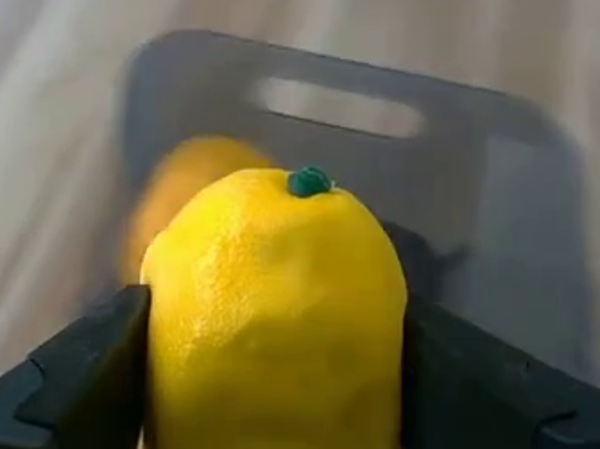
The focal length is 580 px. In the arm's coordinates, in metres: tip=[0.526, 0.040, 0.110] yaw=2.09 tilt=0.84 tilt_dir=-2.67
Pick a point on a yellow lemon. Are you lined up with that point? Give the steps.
Yellow lemon: at (274, 326)
Where the gripper would land if lowered straight down: (268, 315)
Gap right in the picture ≈ -0.003 m
Gap up in the picture ≈ -0.010 m
Picture right, in the arm's axes = (cos(yaw), sin(yaw)) = (cos(2.09), sin(2.09)) = (-0.496, 0.868)
Picture up, in the arm's axes = (-sin(yaw), cos(yaw)) = (-0.868, -0.496)
Move = gap right × picture right + gap up × picture up = -0.003 × (-0.496, 0.868) + (-0.010) × (-0.868, -0.496) = (0.010, 0.002) m
Target = tip + move = (0.526, 0.040) + (0.010, 0.002) = (0.536, 0.042) m
Length of the move = √(0.010² + 0.002²) = 0.010 m
Lined up (within 0.02 m)? 0.010 < 0.02, so yes
